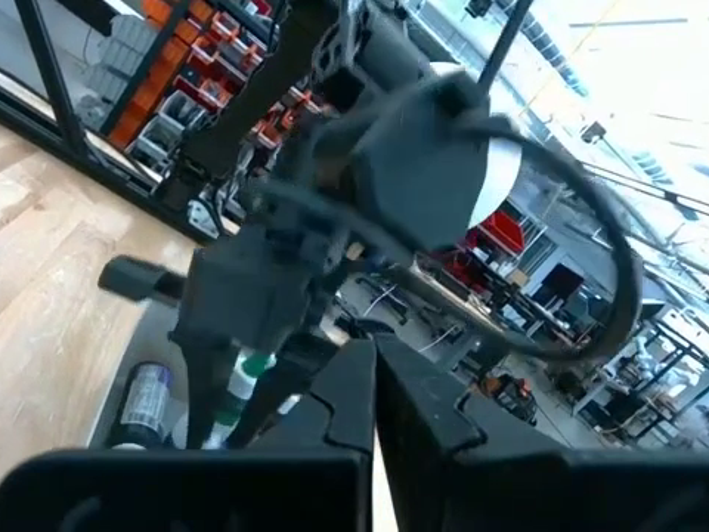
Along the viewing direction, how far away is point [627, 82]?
That's 453.3 cm.
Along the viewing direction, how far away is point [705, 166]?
That's 464.3 cm.
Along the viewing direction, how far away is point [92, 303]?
That's 42.0 cm.
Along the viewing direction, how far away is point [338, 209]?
That's 21.4 cm.
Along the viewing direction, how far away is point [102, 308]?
That's 42.6 cm.
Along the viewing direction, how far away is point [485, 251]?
That's 429.7 cm.
